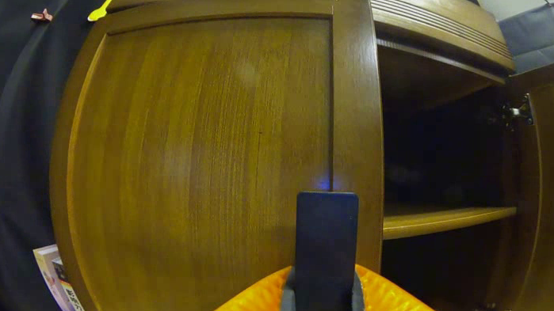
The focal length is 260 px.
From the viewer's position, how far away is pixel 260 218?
15.6cm

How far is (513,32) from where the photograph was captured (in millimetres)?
672

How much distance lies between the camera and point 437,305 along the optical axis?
0.35m

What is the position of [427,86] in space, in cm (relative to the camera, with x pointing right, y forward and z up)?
(23.3, 33.3, 12.3)

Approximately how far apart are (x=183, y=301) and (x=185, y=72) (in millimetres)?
189

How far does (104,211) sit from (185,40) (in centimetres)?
16.3

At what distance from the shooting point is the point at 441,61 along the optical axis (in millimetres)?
242

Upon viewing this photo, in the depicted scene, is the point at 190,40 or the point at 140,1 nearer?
the point at 190,40

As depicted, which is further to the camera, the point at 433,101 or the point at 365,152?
the point at 433,101

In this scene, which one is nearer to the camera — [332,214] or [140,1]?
[332,214]

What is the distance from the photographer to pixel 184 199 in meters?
0.16

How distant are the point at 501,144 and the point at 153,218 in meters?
0.46

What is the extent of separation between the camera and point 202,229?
15.6 centimetres

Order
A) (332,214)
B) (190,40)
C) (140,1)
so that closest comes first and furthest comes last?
1. (332,214)
2. (190,40)
3. (140,1)

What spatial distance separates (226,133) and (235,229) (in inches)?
2.78

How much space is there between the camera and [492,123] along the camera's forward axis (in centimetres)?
30.2

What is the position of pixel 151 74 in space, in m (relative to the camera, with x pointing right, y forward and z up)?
(-0.099, 0.170, 0.068)

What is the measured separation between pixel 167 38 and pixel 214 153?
11.7 centimetres

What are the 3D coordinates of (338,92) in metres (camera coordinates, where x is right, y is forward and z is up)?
(0.040, 0.160, 0.048)

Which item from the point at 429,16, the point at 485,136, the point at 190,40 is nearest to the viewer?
the point at 190,40

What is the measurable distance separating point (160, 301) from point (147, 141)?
0.453 ft

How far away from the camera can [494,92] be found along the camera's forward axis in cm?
29.1

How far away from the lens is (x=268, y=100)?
0.17m
